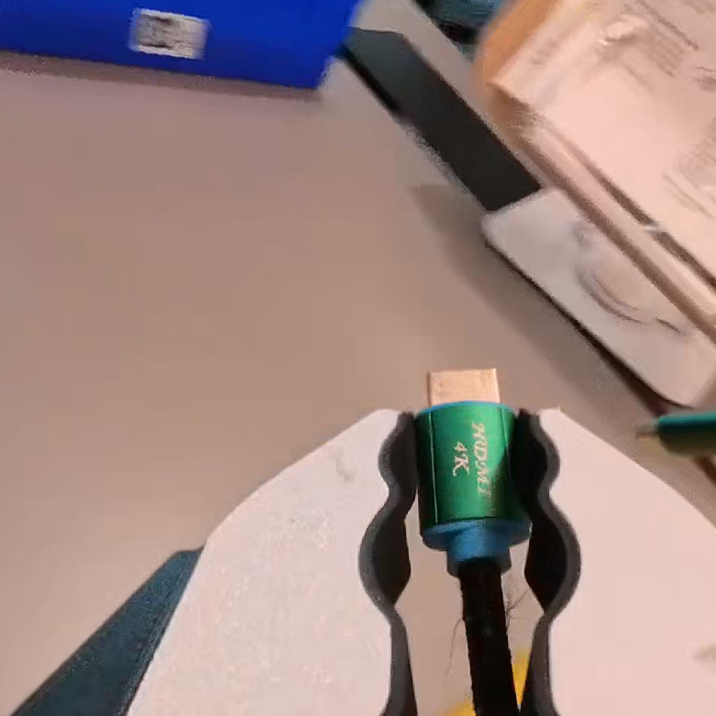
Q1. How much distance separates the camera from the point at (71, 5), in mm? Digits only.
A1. 531

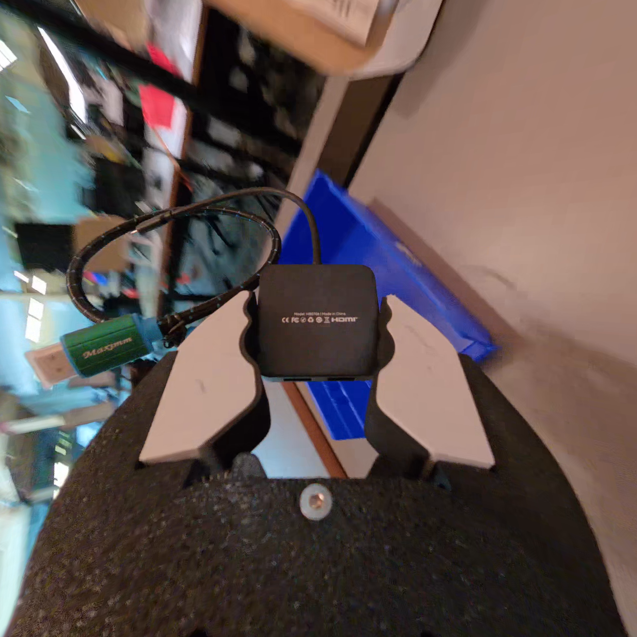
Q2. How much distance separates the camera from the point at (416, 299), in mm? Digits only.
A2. 360

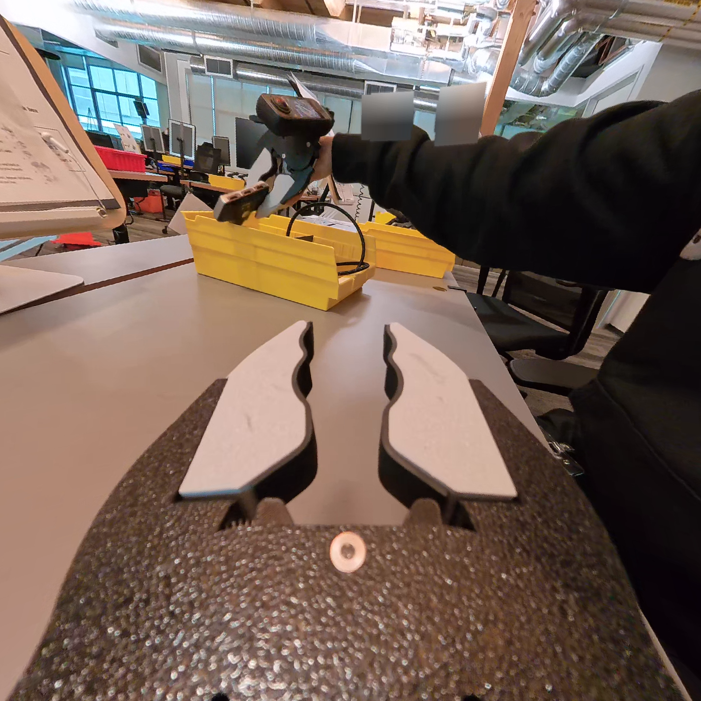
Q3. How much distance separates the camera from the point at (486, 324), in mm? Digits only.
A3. 1187

